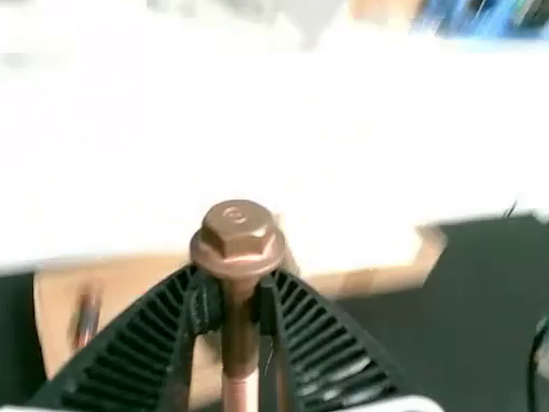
(1) Of the copper bolt @ x=238, y=238 and the surface at x=45, y=118, which has the smaller depth?
Solution: copper bolt @ x=238, y=238
(2) whether the surface at x=290, y=364 is farther from the viewer than the surface at x=129, y=244
Solution: no
(3) distance camera the surface at x=134, y=236
Give it in mm.
Solution: 613
(4) For the log: distance between the surface at x=485, y=368 and the copper bolt @ x=238, y=238, in mm?
Solution: 635
(5) Of the surface at x=485, y=368 and the surface at x=160, y=153, which is a longer way from the camera?
Solution: surface at x=485, y=368
(6) Judging from the image, how far is the surface at x=164, y=133 from the surface at x=45, y=118, in mm?
Solution: 117
(7) please estimate depth for the surface at x=164, y=133
Give it in mm.
Solution: 535
